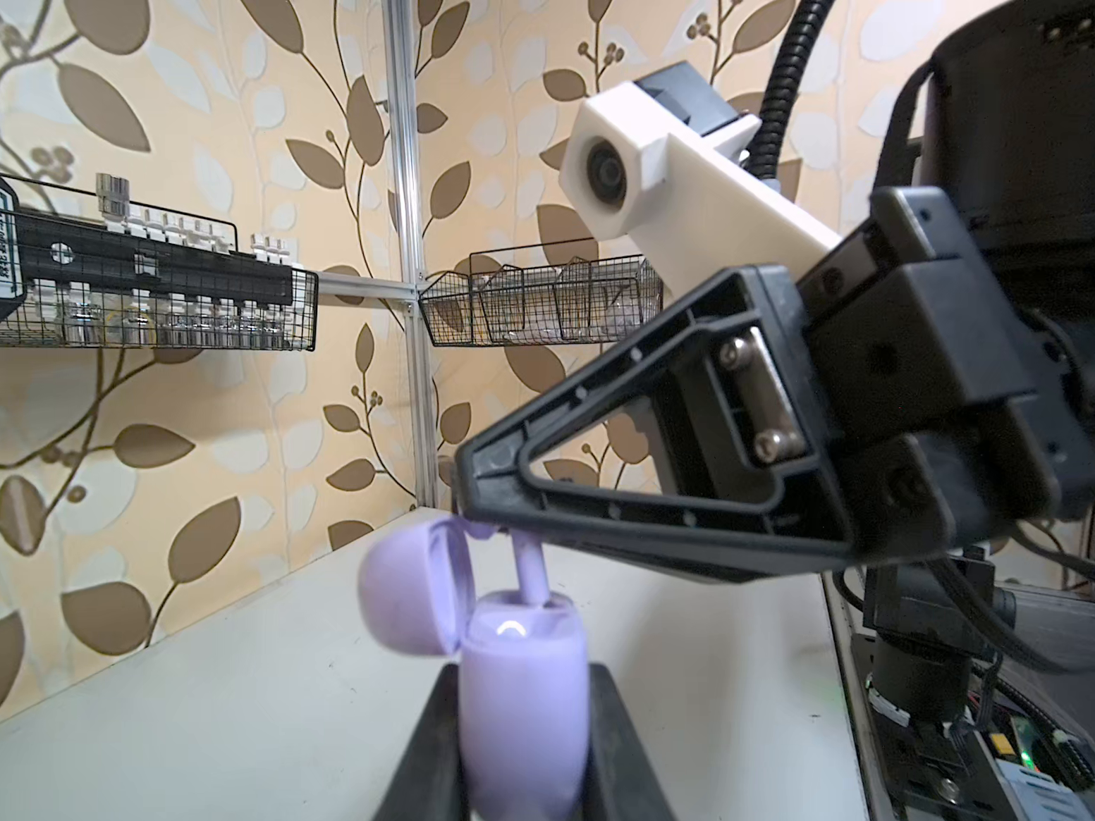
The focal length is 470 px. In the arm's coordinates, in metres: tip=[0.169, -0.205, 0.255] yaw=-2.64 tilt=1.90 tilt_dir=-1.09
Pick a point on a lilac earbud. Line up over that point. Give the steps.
Lilac earbud: pixel (531, 575)
Spot straight below the gripper: (521, 695)
Offset right in the image: about 0.003 m
Offset up in the image: about -0.004 m
Image right, in the arm's axes = (cos(yaw), sin(yaw)) = (cos(-2.64), sin(-2.64)) = (-0.877, -0.481)
Image up, in the arm's axes = (-sin(yaw), cos(yaw)) = (0.481, -0.877)
Move = offset right * image right + offset up * image up = 0.003 * (-0.877, -0.481) + (-0.004) * (0.481, -0.877) = (-0.005, 0.002) m
Goal = tip + move = (0.169, -0.205) + (-0.005, 0.002) = (0.164, -0.203) m
Distance to move = sqrt((-0.005)^2 + 0.002^2) = 0.005 m
Lined up before moving (within 0.02 m)? 0.005 < 0.02, so yes
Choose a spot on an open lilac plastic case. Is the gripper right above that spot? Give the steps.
Open lilac plastic case: pixel (522, 738)
Spot straight below the gripper: (521, 695)
Offset right in the image: about 0.001 m
Offset up in the image: about -0.028 m
Image right, in the arm's axes = (cos(yaw), sin(yaw)) = (cos(-2.64), sin(-2.64)) = (-0.877, -0.481)
Image up, in the arm's axes = (-sin(yaw), cos(yaw)) = (0.481, -0.877)
Move = offset right * image right + offset up * image up = 0.001 * (-0.877, -0.481) + (-0.028) * (0.481, -0.877) = (-0.014, 0.024) m
Goal = tip + move = (0.169, -0.205) + (-0.014, 0.024) = (0.155, -0.181) m
Distance to move = sqrt((-0.014)^2 + 0.024^2) = 0.028 m
Lined up (within 0.02 m)? 0.028 >= 0.02, so no
